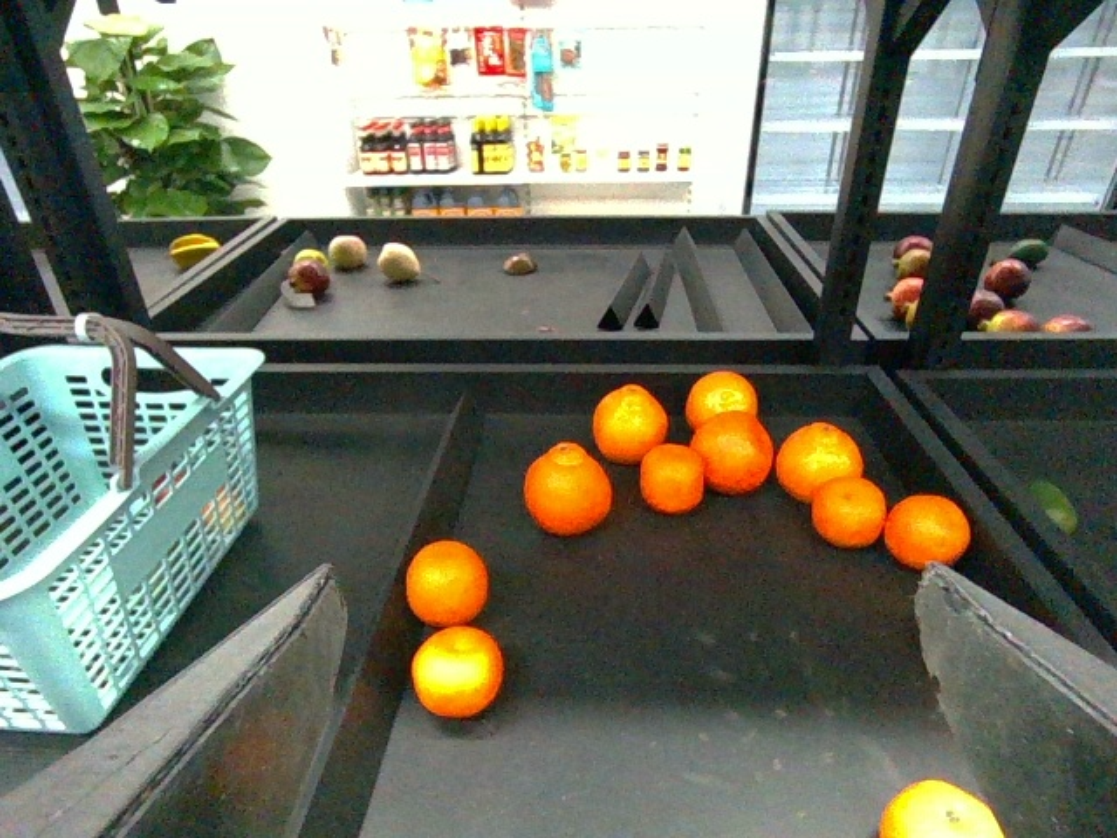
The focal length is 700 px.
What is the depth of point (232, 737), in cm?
7.4
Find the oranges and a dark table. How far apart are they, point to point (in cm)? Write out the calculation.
Oranges: at (568, 491), depth ≈ 74.4 cm
Dark table: at (698, 700), depth ≈ 58.9 cm
Gap across the image ≈ 19.7 cm
Depth gap = 74.4 - 58.9 = 15.5 cm
Total distance = sqrt(gap across the image^2 + depth gap^2) = sqrt(19.7^2 + 15.5^2) = 25.1 cm
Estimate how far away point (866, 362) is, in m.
1.006
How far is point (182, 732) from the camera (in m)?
0.068
